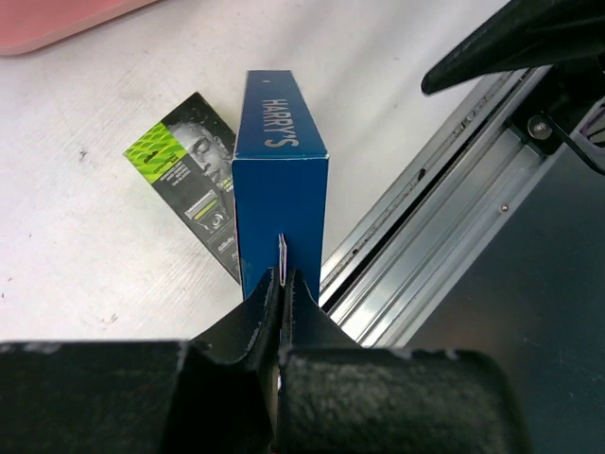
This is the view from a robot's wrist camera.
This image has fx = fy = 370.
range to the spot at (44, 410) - 3.0 cm
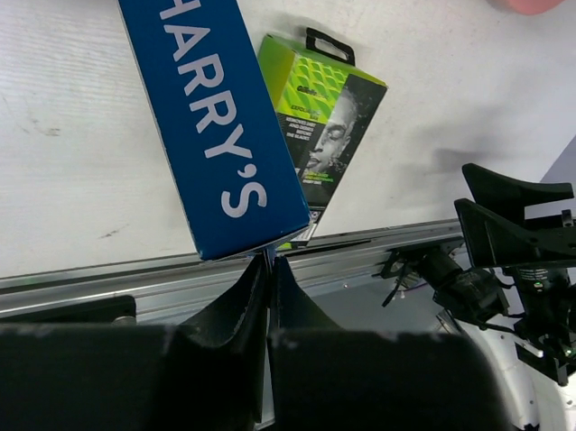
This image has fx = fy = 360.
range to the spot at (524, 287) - 42.2 cm
